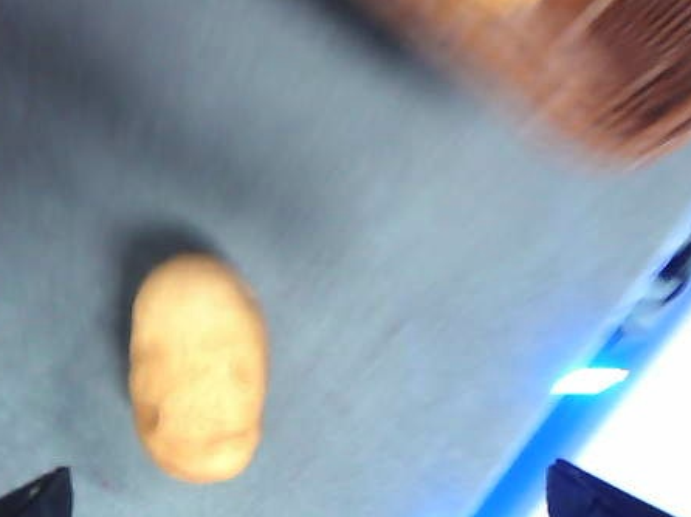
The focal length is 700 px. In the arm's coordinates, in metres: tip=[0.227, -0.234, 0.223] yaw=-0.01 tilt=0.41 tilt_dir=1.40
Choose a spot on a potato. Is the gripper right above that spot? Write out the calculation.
Potato: at (195, 367)
Spot straight below the gripper: (282, 419)
Gap right in the image ≈ -0.037 m
Gap up in the image ≈ 0.026 m
Image right, in the arm's axes = (cos(yaw), sin(yaw)) = (cos(-0.01), sin(-0.01)) = (1.000, -0.010)
Image up, in the arm's axes = (-sin(yaw), cos(yaw)) = (0.010, 1.000)
Move = gap right × image right + gap up × image up = -0.037 × (1.000, -0.010) + 0.026 × (0.010, 1.000) = (-0.037, 0.026) m
New position = tip + move = (0.227, -0.234) + (-0.037, 0.026) = (0.190, -0.208) m
Distance to move = √((-0.037)² + 0.026²) = 0.045 m
Lined up (within 0.02 m)? 0.045 ≥ 0.02, so no
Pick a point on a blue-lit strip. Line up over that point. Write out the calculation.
Blue-lit strip: at (533, 468)
Spot straight below the gripper: (282, 419)
Gap right in the image ≈ 0.127 m
Gap up in the image ≈ -0.026 m
Image right, in the arm's axes = (cos(yaw), sin(yaw)) = (cos(-0.01), sin(-0.01)) = (1.000, -0.010)
Image up, in the arm's axes = (-sin(yaw), cos(yaw)) = (0.010, 1.000)
Move = gap right × image right + gap up × image up = 0.127 × (1.000, -0.010) + (-0.026) × (0.010, 1.000) = (0.127, -0.027) m
New position = tip + move = (0.227, -0.234) + (0.127, -0.027) = (0.354, -0.261) m
Distance to move = √(0.127² + (-0.027)²) = 0.130 m
Lined up to begin with (within 0.02 m)? 0.130 ≥ 0.02, so no
